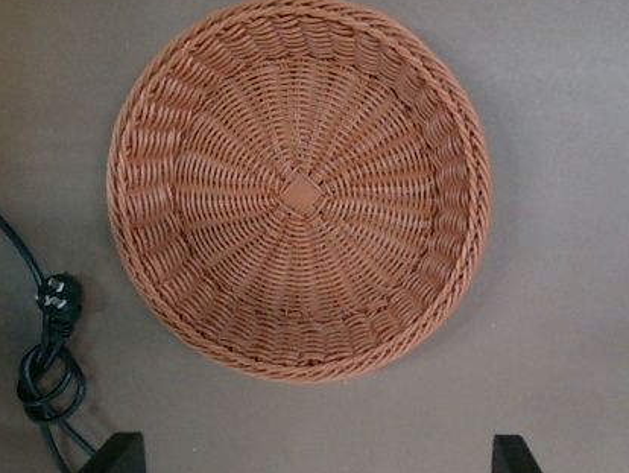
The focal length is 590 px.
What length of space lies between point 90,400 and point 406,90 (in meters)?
0.401

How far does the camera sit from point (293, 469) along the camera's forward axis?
550 mm

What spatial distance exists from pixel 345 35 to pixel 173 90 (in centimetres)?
13.9

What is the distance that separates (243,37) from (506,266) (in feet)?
0.922

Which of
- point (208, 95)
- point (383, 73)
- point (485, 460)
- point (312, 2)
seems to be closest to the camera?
point (312, 2)

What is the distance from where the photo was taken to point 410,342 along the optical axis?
0.456 m

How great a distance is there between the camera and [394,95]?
0.467 m

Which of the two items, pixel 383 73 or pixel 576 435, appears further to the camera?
pixel 576 435

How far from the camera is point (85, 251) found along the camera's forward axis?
21.23 inches

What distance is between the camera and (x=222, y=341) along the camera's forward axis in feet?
1.606

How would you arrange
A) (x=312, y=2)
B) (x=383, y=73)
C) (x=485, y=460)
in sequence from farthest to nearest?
1. (x=485, y=460)
2. (x=383, y=73)
3. (x=312, y=2)

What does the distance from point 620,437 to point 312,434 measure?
0.920ft

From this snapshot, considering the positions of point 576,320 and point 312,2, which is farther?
point 576,320

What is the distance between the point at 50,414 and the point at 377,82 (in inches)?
16.25

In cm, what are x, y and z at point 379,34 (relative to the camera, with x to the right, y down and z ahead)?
(4.6, -14.3, 41.8)

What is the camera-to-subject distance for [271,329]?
0.507 meters

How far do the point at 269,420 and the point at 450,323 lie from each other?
0.189 meters

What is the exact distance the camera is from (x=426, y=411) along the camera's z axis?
1.716 ft

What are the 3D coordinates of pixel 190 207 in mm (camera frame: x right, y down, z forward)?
(-102, -24, 503)

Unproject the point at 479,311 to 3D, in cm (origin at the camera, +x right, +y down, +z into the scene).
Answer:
(14.3, 6.5, 50.1)

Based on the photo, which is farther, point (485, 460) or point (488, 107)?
point (485, 460)

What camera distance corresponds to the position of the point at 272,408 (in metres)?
0.542

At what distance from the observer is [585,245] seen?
0.480 metres
